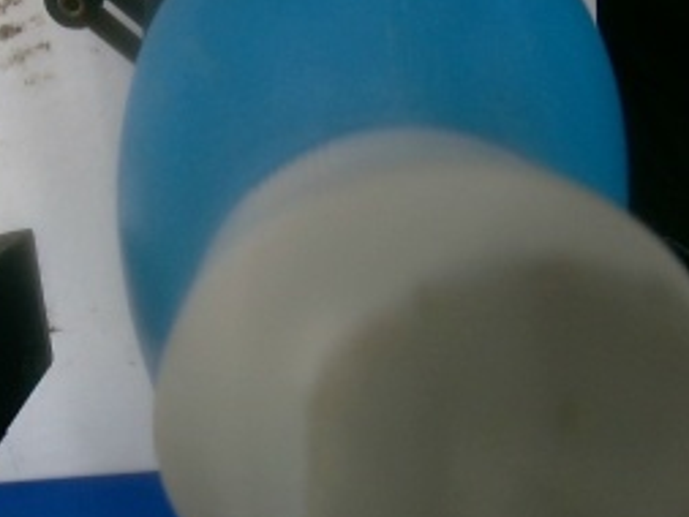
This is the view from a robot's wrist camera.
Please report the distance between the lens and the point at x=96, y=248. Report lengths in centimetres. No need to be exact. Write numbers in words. twenty-six centimetres
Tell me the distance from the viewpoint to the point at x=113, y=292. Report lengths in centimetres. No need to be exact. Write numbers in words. twenty-seven centimetres
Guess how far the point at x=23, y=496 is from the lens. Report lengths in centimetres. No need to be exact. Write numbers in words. twenty-nine centimetres
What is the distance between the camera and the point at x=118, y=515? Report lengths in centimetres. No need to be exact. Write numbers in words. twenty-seven centimetres
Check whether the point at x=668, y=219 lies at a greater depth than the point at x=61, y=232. yes
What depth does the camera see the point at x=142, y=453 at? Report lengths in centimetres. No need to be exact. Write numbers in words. thirty centimetres
